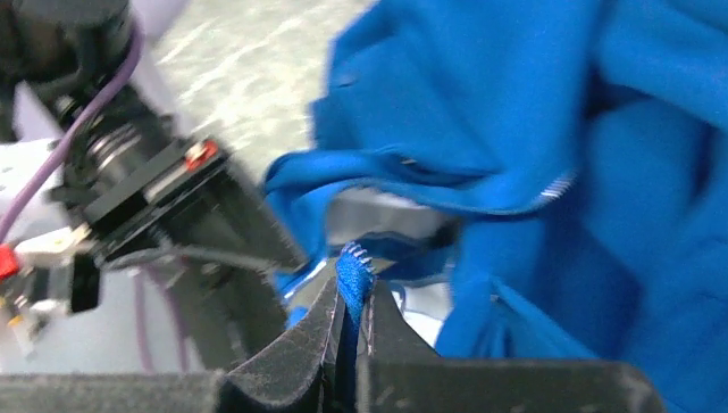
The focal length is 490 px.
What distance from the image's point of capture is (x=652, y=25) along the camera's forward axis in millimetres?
250

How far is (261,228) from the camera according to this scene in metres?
0.311

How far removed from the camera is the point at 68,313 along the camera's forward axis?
12.52 inches

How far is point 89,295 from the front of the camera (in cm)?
33.4

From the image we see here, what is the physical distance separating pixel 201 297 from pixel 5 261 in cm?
23.5

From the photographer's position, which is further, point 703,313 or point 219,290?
point 219,290

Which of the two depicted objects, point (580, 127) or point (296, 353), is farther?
point (580, 127)

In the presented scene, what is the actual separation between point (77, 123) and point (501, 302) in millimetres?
261

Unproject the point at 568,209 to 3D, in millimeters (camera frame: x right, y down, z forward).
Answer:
(118, 2, 280)

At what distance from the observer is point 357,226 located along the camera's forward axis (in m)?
0.314

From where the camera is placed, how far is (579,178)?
0.278m

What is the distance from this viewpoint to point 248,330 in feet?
1.586

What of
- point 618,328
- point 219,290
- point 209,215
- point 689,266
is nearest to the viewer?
point 689,266

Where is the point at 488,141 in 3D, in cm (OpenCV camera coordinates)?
(8.1, -4.2, 32.0)

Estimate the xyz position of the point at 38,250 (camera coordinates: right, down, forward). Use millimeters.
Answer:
(-198, 27, 304)

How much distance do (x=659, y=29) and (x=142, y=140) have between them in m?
0.293

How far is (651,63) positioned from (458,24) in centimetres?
13.6

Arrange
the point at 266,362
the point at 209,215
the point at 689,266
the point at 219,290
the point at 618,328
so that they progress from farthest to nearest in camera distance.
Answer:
the point at 219,290, the point at 209,215, the point at 618,328, the point at 689,266, the point at 266,362

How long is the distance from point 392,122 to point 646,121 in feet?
0.562

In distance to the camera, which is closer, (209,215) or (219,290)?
(209,215)

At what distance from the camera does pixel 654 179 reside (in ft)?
0.832

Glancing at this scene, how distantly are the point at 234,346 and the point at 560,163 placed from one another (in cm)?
35.9

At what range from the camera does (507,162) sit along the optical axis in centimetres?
30.0
